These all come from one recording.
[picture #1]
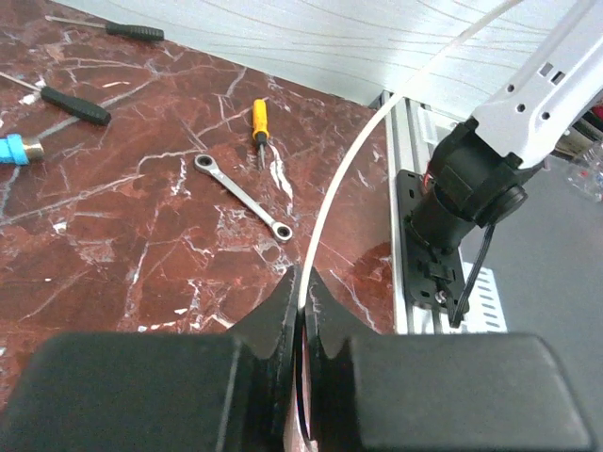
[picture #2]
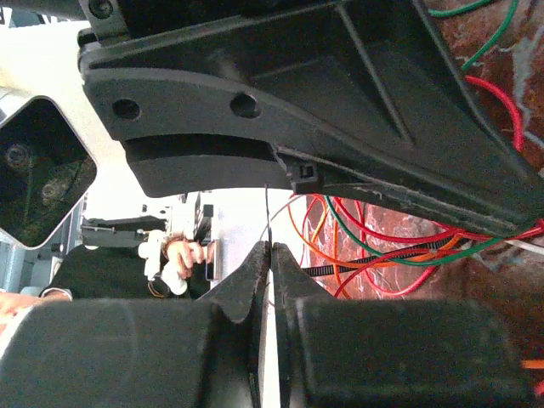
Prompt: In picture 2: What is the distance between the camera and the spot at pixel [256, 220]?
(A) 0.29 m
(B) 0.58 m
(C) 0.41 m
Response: C

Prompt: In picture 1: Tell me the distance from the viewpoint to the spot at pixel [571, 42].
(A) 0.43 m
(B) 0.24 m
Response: B

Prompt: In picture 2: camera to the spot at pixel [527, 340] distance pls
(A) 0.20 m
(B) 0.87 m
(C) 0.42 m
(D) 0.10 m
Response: D

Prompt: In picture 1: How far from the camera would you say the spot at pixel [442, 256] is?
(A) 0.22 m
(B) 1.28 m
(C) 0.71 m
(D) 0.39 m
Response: D

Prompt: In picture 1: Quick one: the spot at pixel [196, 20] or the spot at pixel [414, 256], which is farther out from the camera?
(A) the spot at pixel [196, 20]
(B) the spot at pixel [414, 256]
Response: A

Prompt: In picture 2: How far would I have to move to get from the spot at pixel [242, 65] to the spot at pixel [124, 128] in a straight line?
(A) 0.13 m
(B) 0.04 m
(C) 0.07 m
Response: B

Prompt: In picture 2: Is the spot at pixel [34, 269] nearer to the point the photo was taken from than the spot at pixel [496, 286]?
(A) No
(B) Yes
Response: A

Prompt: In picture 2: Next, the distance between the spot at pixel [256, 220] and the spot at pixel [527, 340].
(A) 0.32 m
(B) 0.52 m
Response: A

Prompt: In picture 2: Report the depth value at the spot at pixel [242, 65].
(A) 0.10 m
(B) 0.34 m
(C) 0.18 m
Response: A

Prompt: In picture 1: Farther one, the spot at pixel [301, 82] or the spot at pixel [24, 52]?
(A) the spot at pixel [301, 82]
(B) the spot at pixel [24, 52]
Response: A

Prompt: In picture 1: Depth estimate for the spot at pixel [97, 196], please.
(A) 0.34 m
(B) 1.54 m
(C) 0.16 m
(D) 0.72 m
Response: A

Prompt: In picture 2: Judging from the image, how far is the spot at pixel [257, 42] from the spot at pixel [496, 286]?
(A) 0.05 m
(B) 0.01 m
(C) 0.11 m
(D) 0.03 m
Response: C

